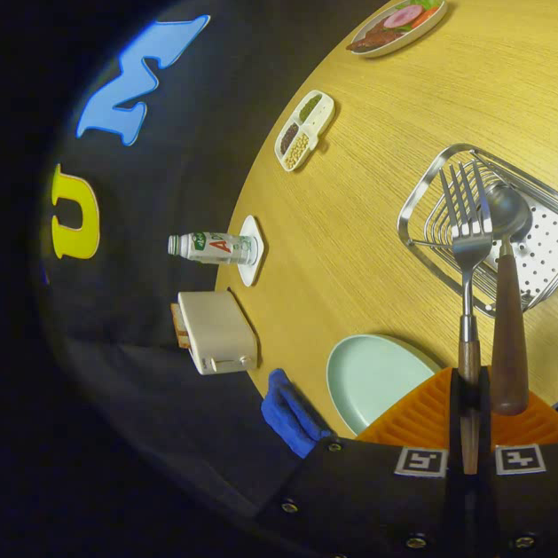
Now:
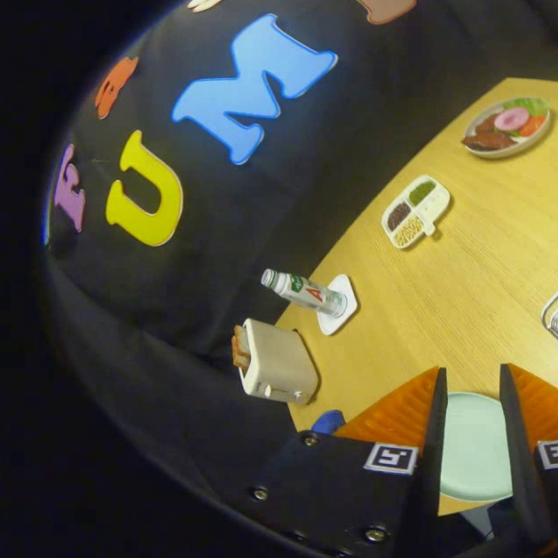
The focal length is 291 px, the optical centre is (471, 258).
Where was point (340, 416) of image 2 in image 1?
[283, 375]
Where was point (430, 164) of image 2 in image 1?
[318, 79]
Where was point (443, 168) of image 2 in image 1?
[329, 79]
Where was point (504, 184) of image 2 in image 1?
[392, 78]
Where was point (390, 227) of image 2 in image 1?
[282, 152]
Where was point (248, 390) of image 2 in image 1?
[201, 370]
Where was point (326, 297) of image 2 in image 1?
[234, 246]
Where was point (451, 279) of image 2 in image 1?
[340, 195]
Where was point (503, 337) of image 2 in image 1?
[398, 256]
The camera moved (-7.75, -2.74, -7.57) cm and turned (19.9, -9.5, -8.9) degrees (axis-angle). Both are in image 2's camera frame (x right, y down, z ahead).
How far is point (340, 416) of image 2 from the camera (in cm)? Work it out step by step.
In image 1: (283, 375)
Lens distortion: too large to triangulate
Depth ~ 45.2 cm
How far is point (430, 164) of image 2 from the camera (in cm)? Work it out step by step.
In image 1: (318, 79)
Lens distortion: too large to triangulate
Depth ~ 73.0 cm
